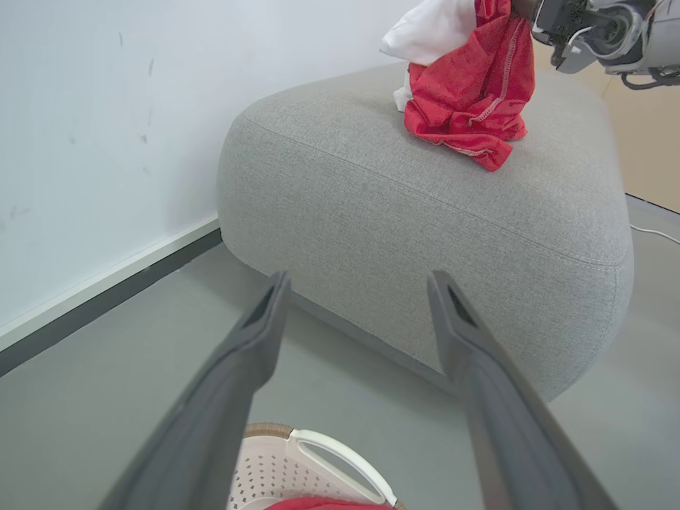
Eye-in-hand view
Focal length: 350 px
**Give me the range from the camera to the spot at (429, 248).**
371 mm.

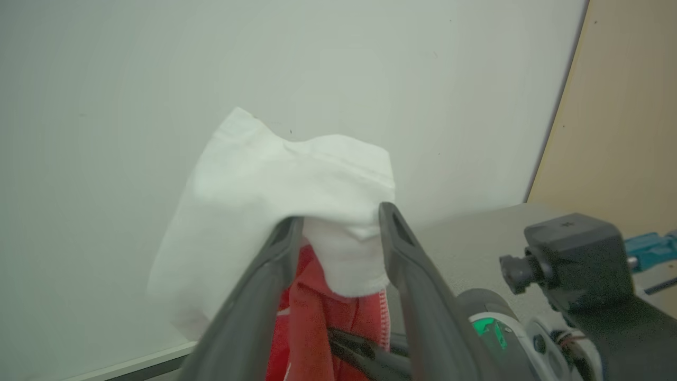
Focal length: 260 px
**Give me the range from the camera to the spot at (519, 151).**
1175 mm.

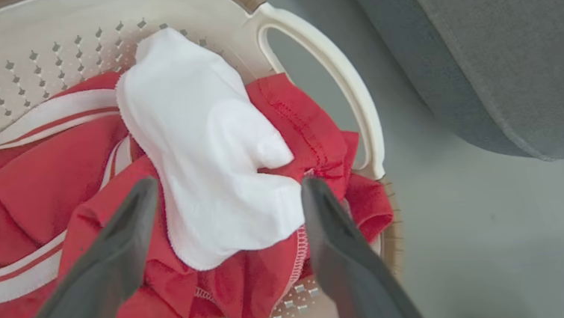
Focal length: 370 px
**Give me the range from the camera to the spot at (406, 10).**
338 mm.

